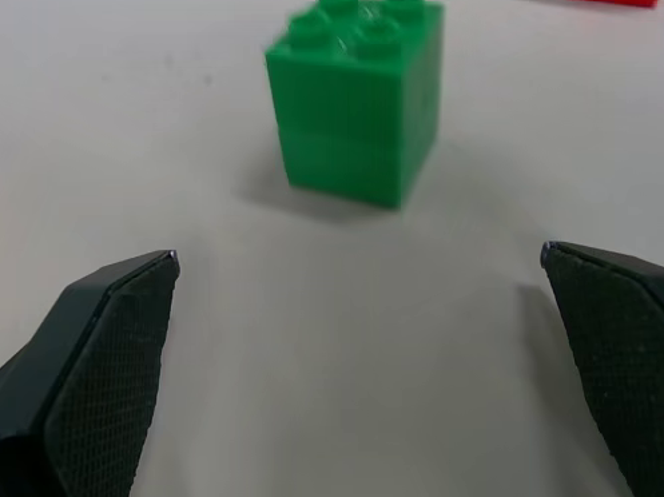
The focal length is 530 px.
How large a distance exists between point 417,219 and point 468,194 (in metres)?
0.01

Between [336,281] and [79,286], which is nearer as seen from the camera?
[79,286]

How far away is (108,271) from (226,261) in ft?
0.12

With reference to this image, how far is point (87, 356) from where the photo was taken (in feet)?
0.21

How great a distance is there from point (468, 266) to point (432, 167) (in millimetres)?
34

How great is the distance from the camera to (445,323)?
0.10m

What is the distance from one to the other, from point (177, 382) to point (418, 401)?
4.5 centimetres

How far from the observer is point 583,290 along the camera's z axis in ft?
0.28

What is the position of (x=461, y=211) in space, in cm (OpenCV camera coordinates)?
(3.0, -0.9, 12.4)

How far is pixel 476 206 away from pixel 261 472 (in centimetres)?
7.5

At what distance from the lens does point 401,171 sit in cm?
11.8

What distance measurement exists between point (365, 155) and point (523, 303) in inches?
1.79

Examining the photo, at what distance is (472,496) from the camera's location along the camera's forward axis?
0.08 metres

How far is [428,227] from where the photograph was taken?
4.77 inches

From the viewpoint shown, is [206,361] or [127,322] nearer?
[127,322]

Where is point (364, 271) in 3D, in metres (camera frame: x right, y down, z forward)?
(0.007, 0.005, 0.114)

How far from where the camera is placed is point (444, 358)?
0.322 ft

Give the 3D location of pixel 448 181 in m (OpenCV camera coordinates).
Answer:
(0.029, -0.017, 0.131)

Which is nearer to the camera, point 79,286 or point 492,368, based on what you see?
point 79,286

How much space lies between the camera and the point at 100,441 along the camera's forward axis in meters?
0.07

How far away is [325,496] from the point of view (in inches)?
3.27
